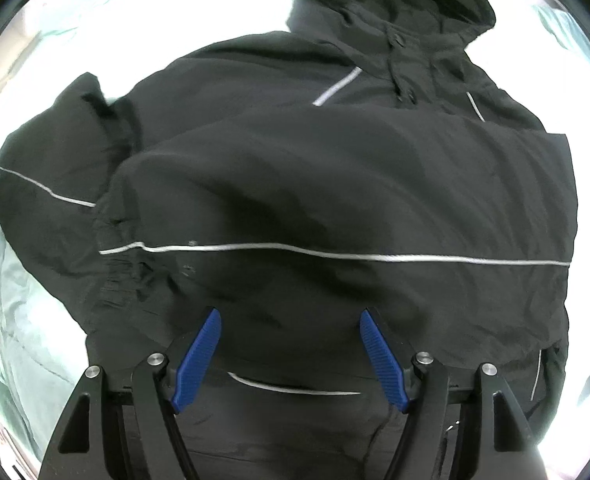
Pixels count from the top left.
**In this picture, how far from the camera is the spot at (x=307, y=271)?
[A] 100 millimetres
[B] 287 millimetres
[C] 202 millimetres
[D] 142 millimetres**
D

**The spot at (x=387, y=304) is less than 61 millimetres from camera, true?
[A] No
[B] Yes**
A

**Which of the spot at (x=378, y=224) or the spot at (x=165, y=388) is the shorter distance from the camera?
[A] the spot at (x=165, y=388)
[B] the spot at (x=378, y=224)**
A

